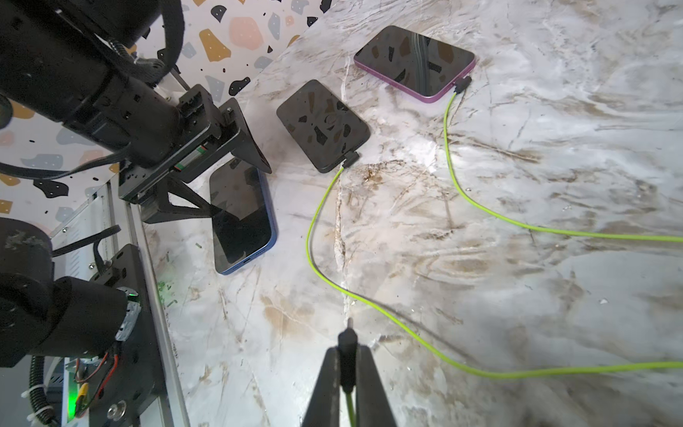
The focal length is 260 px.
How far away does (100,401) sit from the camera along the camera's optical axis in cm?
24.3

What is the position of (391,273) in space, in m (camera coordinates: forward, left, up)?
(0.204, -0.039, -0.044)

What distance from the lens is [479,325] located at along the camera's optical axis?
0.545 ft

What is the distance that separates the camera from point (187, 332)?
0.839ft

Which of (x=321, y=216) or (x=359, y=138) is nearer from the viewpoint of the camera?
(x=321, y=216)

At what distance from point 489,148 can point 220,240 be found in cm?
27.9

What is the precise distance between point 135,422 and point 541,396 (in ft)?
1.023

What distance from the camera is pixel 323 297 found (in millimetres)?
217

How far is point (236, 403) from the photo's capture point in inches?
8.07

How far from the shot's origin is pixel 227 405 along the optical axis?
20.7 cm

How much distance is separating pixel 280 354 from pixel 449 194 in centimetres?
18.1

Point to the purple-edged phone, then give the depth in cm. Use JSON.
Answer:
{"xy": [415, 62], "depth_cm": 29.9}

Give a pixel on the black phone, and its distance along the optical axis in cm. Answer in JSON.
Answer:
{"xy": [323, 125], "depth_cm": 31.1}

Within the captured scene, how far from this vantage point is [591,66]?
0.219 m

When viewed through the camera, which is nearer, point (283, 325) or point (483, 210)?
point (483, 210)

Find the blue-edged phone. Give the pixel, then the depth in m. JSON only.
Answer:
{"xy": [242, 217], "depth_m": 0.293}

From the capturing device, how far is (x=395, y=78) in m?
0.302

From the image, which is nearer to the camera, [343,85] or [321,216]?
[321,216]

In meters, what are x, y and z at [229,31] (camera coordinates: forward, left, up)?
(0.481, 0.203, 0.310)

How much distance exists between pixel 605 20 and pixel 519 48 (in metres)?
0.070
